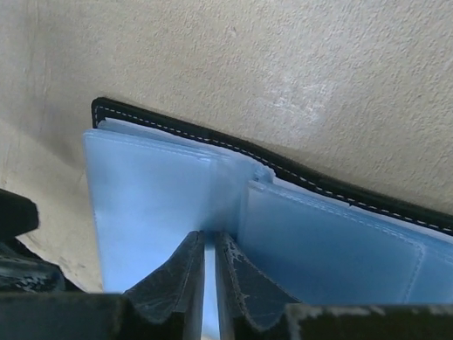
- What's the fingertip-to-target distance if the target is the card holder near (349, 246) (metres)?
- ~0.058 meters
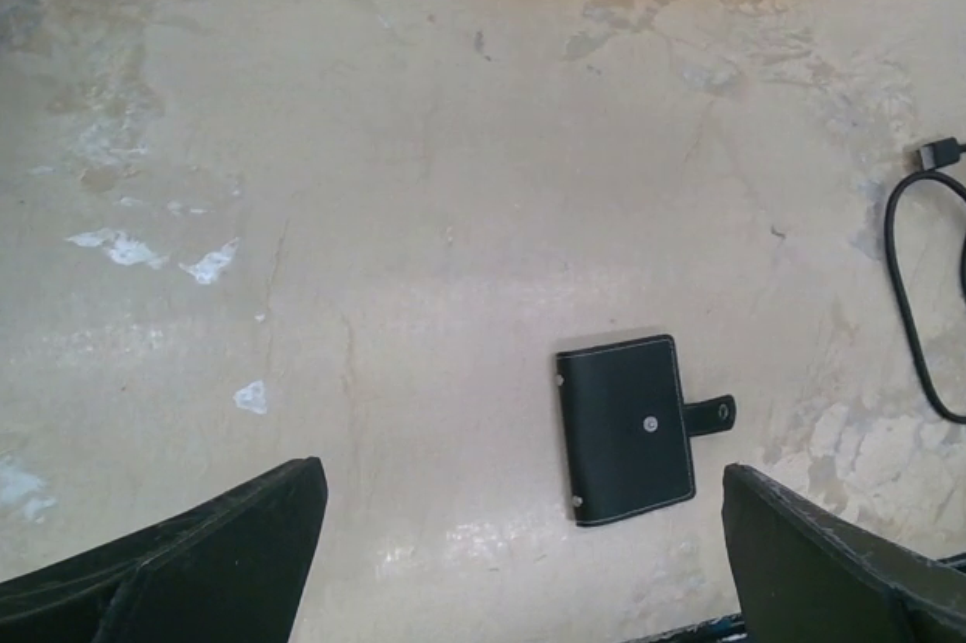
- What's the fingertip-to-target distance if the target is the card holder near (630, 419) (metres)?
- ~0.260 meters
